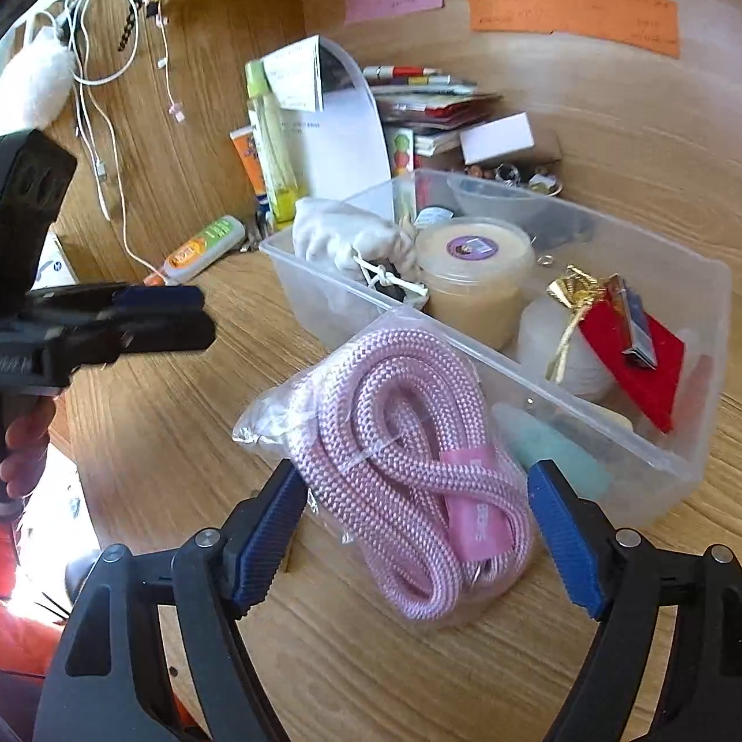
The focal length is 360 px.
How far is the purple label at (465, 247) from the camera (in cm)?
20.1
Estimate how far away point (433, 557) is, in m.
0.113
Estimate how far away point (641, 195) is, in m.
0.265
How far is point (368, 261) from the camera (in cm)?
17.0
